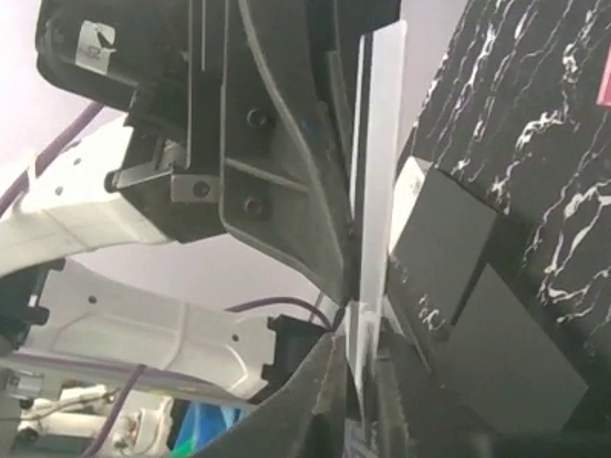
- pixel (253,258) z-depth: 92.8 cm.
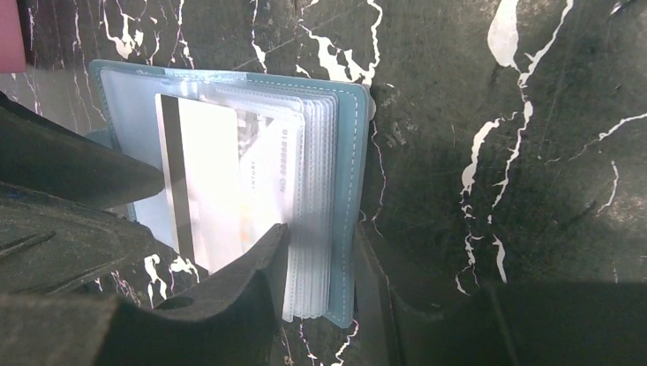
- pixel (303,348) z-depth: 20.0 cm.
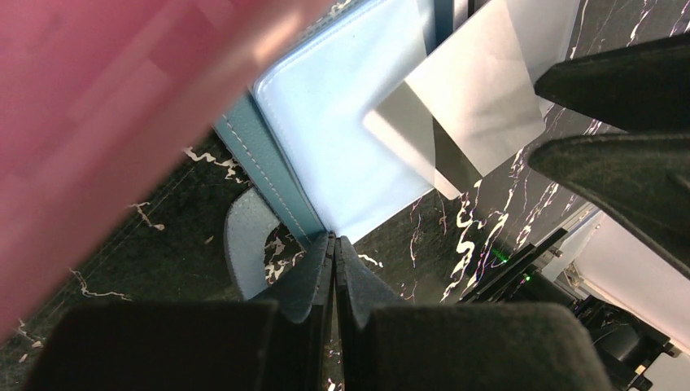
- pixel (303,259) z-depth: 11.1 cm.
